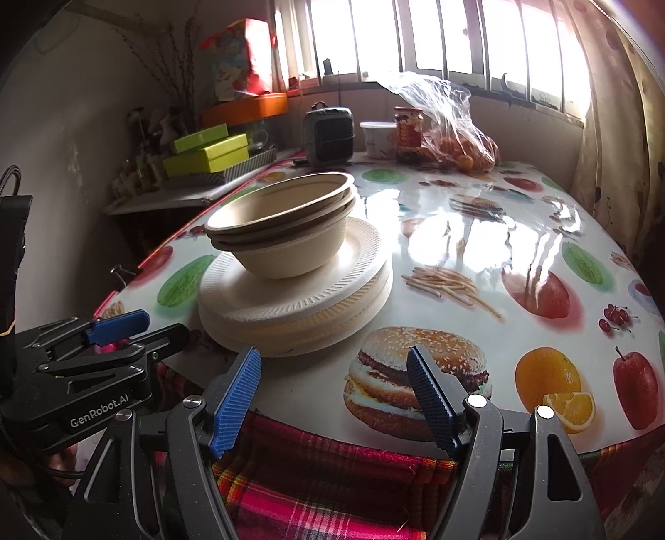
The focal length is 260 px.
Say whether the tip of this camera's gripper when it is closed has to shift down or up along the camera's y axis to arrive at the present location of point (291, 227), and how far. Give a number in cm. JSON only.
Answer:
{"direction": "up", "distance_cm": 7.0}

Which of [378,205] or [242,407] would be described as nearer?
[242,407]

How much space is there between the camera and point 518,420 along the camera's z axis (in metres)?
0.06

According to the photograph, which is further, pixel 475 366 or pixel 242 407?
pixel 475 366

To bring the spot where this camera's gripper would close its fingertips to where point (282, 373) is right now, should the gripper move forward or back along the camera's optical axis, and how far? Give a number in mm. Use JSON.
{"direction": "forward", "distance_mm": 32}

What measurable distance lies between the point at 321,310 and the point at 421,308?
0.278 ft

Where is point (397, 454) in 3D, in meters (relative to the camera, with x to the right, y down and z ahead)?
(0.035, 0.093, 0.113)

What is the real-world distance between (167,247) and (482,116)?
0.87m

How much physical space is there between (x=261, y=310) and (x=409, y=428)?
0.398 ft

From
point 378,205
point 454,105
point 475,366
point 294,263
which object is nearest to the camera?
point 475,366

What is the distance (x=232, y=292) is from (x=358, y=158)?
1.701 feet

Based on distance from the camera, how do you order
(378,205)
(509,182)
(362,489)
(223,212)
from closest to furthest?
(362,489)
(223,212)
(378,205)
(509,182)

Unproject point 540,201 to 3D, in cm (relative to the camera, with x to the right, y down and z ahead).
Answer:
(39.5, -15.3, 34.6)

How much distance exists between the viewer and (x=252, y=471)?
13.2cm

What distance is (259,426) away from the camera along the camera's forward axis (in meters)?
0.14

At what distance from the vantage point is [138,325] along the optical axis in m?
0.16

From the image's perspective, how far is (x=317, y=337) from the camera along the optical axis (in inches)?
6.37

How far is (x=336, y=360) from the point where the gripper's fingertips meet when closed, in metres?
0.04

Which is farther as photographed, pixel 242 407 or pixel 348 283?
pixel 348 283

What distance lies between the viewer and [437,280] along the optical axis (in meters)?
0.21

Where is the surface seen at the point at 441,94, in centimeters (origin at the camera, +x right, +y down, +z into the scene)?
(27.2, -46.9, 46.6)

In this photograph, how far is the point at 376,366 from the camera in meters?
0.16

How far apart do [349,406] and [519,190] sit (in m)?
0.52

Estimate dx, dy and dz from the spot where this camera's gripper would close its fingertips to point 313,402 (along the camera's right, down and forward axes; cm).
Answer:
(-1.3, 3.7, 1.4)

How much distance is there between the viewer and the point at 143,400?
0.09 meters

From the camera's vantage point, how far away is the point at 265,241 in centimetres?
15.8

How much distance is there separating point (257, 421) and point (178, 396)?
0.08 meters
